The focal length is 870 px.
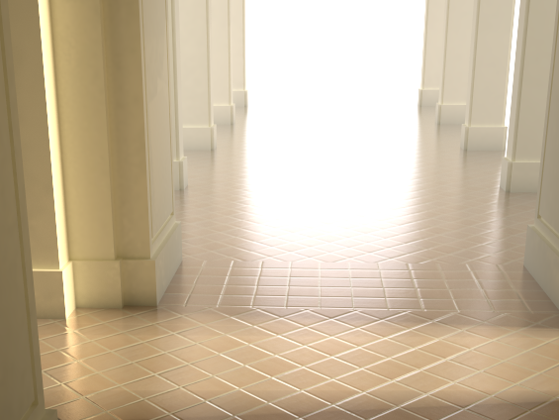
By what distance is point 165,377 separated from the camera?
20.0ft

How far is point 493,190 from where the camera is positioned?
41.6 feet

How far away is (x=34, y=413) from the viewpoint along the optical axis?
14.4 ft

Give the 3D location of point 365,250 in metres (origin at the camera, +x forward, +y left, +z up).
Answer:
(9.51, -0.93, -0.44)

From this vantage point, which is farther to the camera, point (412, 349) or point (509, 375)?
point (412, 349)

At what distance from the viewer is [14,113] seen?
13.7 feet

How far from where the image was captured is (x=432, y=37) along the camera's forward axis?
76.8ft

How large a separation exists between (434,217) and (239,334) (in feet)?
15.6

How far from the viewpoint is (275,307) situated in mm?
7615

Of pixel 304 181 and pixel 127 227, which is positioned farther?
pixel 304 181

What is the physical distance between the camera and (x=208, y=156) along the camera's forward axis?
51.9 feet

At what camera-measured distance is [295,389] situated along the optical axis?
5909 millimetres

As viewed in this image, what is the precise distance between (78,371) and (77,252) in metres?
1.59

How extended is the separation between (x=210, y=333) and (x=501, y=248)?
400 centimetres

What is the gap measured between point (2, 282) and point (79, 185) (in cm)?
348

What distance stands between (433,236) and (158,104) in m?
3.77

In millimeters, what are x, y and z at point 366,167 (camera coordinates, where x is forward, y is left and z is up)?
(14540, -1422, 671)

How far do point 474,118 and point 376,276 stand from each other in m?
8.39

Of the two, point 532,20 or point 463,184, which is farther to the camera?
point 463,184

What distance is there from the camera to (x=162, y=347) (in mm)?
6669

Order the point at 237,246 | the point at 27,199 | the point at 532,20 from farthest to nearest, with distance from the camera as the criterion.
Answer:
the point at 532,20
the point at 237,246
the point at 27,199

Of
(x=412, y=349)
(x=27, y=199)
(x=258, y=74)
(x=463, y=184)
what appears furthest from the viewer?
(x=258, y=74)

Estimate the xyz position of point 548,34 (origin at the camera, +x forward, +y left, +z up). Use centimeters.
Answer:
(1211, -356, 230)
